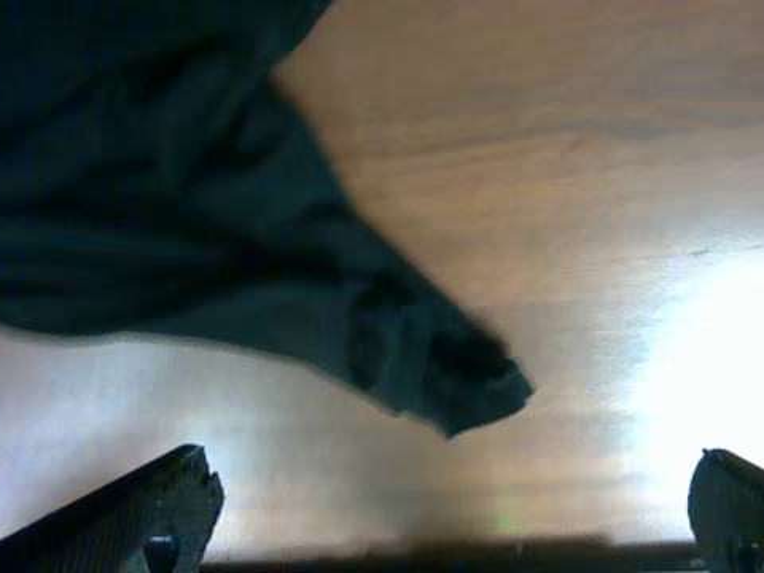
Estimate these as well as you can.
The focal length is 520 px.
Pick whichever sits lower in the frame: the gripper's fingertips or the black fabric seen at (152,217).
the gripper's fingertips
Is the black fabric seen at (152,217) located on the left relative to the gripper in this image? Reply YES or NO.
YES
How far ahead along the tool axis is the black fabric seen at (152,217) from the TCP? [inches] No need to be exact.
10
